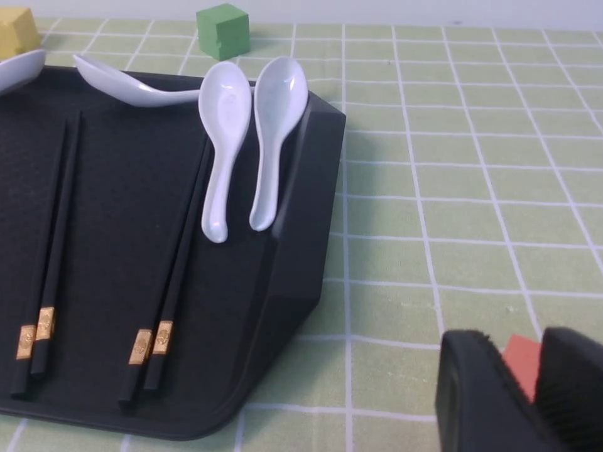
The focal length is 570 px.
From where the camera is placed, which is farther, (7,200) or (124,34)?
(124,34)

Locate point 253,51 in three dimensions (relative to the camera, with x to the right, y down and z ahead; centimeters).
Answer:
(-4.2, -15.2, 49.6)

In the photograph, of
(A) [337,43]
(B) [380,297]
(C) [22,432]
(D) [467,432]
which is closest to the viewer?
(D) [467,432]

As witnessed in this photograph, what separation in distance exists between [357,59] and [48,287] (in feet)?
1.05

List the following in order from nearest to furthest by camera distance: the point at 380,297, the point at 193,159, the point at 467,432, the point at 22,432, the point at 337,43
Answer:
the point at 467,432
the point at 22,432
the point at 380,297
the point at 193,159
the point at 337,43

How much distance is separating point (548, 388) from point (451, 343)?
0.02 metres

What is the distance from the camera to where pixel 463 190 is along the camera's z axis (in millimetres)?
365

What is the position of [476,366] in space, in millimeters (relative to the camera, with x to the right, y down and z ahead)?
(30, 24, 99)

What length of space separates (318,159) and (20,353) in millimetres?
192

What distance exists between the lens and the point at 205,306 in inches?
11.28

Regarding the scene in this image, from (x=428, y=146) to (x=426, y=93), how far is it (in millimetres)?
72

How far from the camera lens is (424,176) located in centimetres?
37.4

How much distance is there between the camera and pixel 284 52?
1.631ft

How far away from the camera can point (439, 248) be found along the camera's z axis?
327 mm

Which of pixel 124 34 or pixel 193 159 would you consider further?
pixel 124 34

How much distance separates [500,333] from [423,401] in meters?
0.06

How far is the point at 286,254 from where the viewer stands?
28.3 centimetres

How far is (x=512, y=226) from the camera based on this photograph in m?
0.34

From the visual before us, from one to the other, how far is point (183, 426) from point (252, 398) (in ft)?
0.11

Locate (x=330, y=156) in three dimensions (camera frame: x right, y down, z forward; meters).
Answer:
(0.017, -0.042, 0.346)

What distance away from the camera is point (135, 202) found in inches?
13.45

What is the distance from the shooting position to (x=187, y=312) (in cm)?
28.3

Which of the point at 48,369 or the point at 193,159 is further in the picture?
the point at 193,159
